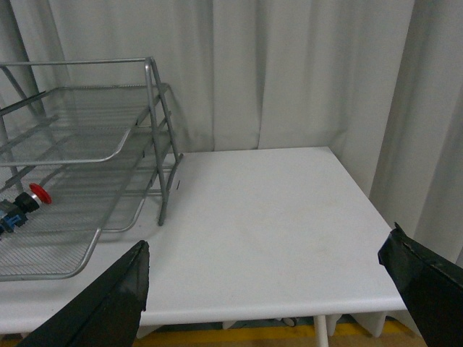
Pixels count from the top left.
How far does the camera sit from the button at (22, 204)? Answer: 0.390 m
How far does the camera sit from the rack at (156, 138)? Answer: 0.503 m
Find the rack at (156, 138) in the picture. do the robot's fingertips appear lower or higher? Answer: Lower
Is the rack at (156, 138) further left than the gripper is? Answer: Yes
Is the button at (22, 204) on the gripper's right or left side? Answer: Left
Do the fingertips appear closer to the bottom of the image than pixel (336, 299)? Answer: No
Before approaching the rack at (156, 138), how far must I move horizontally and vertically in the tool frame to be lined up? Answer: 0.140 m left, 0.124 m down
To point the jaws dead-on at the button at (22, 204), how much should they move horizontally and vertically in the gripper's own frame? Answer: 0.294 m left, 0.158 m down
